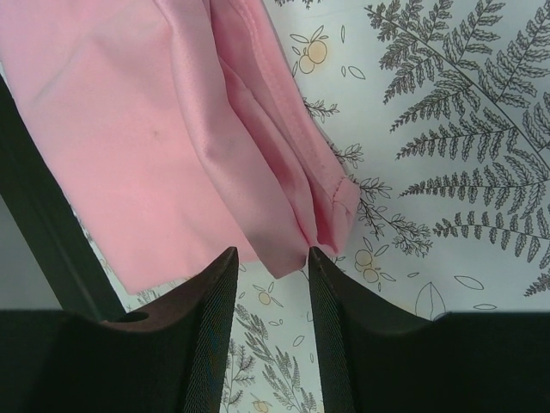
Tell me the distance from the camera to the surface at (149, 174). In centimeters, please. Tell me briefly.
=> 20.7 cm.
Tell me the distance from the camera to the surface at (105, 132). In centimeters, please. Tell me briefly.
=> 20.0 cm.
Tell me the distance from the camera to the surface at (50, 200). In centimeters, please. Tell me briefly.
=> 32.8 cm.
